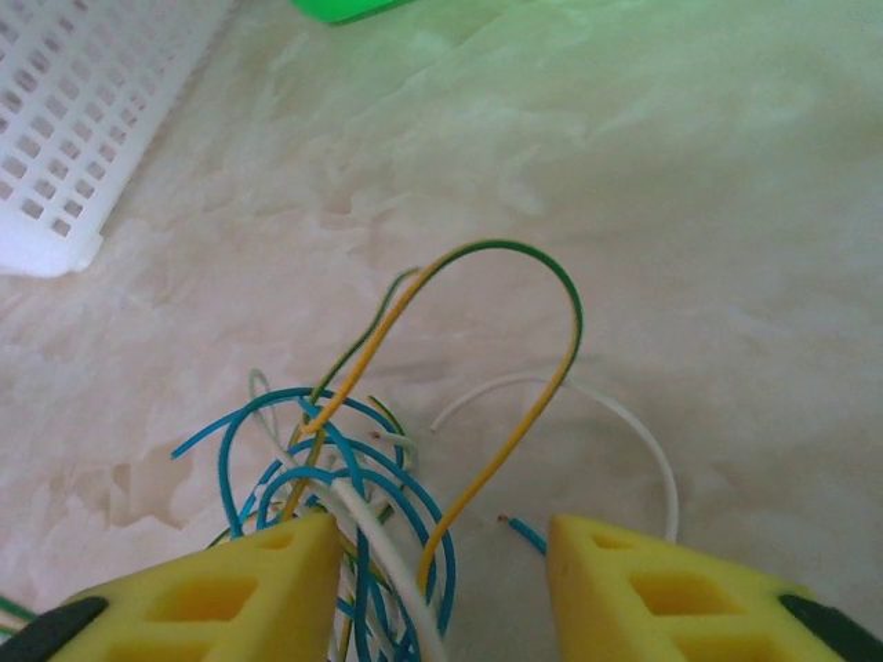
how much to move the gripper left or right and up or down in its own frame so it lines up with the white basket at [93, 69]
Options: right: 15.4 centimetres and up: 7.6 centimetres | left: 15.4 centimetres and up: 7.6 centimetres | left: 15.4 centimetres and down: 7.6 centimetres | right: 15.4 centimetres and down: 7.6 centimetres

left: 15.4 centimetres and up: 7.6 centimetres

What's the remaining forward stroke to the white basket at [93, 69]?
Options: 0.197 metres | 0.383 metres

0.197 metres

